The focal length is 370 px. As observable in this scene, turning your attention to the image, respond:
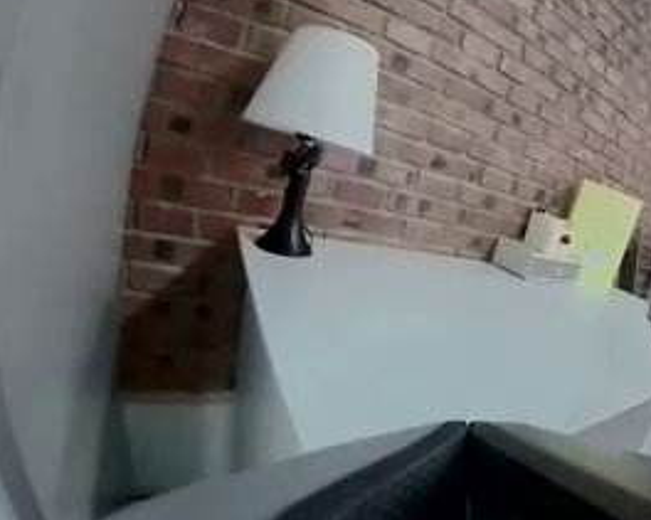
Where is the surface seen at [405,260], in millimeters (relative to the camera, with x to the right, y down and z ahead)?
(170, 0, 795)

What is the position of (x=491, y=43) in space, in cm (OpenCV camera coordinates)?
(36.2, -52.6, 73.9)

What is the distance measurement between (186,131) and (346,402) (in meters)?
0.560

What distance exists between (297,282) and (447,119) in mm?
526

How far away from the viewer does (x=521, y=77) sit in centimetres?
79.1

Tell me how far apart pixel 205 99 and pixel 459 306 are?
571 millimetres

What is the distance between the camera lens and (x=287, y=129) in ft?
1.741

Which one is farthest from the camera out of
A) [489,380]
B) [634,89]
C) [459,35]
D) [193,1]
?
[634,89]

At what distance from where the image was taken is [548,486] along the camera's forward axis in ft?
0.205

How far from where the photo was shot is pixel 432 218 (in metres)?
0.867

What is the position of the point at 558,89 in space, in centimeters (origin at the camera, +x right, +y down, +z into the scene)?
(61.9, -49.0, 83.2)

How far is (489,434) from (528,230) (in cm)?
102.3

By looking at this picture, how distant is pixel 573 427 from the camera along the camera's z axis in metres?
0.304

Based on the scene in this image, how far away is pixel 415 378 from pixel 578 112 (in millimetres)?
1000

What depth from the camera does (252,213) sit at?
75.1 centimetres

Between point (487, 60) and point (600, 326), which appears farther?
point (487, 60)

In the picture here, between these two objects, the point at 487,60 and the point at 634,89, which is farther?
the point at 634,89

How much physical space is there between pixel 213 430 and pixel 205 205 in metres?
0.486

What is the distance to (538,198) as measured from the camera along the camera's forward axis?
946 millimetres

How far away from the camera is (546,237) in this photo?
88.8 centimetres

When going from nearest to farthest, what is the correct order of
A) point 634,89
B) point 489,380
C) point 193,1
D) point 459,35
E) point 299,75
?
point 489,380, point 299,75, point 193,1, point 459,35, point 634,89

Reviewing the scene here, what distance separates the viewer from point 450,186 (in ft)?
2.781

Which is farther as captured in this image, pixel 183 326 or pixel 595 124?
pixel 595 124
